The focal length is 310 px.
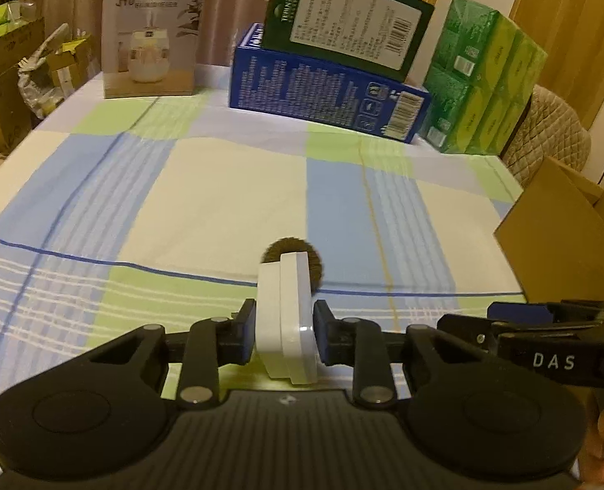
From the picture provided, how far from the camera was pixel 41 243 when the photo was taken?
0.603ft

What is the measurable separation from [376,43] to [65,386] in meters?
0.427

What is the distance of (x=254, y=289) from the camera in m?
0.217

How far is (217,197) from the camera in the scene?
26.7 cm

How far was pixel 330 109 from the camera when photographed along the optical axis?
396 millimetres

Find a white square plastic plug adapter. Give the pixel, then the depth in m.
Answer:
(285, 321), 0.134 m

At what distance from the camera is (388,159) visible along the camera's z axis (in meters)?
0.387

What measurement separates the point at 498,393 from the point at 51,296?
246 millimetres

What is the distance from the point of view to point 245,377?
0.170 meters

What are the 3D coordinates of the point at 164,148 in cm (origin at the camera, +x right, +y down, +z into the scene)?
(-14.6, -10.2, 29.4)

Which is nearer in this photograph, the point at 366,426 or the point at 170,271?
the point at 366,426

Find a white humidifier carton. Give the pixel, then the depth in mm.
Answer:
(148, 31), 288 mm

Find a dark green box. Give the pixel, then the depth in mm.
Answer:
(345, 20), 302 mm

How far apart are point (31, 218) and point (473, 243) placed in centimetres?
45.6

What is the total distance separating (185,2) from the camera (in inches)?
10.84

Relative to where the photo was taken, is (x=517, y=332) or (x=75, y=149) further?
(x=75, y=149)

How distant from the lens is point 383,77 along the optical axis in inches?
14.26

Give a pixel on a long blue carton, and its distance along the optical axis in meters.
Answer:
[324,94], 0.378 meters

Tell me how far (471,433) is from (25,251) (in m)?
0.286

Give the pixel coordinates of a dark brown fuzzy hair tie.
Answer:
(313, 259)

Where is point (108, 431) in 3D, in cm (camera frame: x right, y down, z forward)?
(-3.6, 3.7, 4.3)

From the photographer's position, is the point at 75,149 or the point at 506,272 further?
the point at 506,272
